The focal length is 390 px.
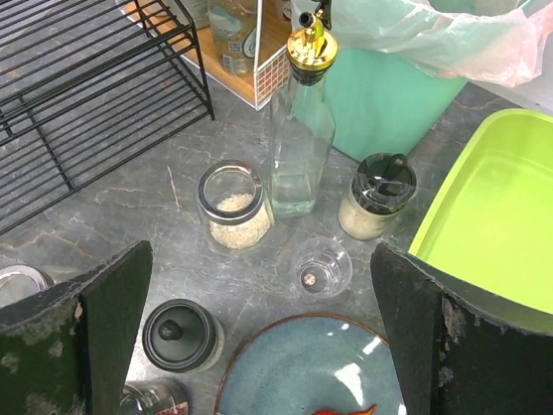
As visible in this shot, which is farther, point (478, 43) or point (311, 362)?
point (311, 362)

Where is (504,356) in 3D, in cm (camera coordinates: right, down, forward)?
(4.1, 2.7, 7.0)

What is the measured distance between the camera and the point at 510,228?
498 mm

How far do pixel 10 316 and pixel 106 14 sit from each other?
26.63 inches

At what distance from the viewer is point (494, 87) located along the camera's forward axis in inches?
23.28

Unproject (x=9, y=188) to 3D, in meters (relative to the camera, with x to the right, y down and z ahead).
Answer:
(-0.352, -0.025, 0.497)

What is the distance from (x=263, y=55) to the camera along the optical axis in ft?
1.858

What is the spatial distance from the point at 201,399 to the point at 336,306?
18.1 centimetres

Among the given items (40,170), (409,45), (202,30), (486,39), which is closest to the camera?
(486,39)

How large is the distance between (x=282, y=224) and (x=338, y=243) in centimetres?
7.3

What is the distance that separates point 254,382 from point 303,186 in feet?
0.700

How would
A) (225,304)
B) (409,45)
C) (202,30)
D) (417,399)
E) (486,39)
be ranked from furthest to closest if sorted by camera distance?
(202,30)
(225,304)
(409,45)
(486,39)
(417,399)

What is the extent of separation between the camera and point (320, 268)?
466 millimetres

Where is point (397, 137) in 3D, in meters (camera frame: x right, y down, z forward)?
(0.137, -0.079, 0.443)

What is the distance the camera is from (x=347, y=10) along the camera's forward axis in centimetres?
31.3

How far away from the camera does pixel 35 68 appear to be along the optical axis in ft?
1.884

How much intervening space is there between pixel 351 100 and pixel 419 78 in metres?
0.087

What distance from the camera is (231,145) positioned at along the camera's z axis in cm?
53.4

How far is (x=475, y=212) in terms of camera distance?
504 millimetres

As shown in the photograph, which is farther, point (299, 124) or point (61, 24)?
point (61, 24)

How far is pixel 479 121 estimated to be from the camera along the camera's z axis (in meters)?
0.562

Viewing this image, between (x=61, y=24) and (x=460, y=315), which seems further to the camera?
(x=61, y=24)

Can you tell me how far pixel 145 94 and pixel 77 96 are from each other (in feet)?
0.326
